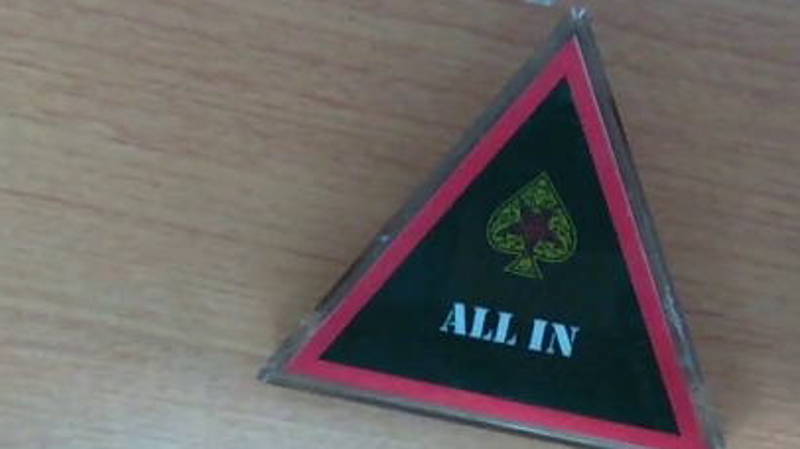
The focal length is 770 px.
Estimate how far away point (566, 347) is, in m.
0.11
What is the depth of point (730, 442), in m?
0.12
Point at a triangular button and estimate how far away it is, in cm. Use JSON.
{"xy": [511, 304], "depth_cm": 10.7}
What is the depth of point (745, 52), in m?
0.11
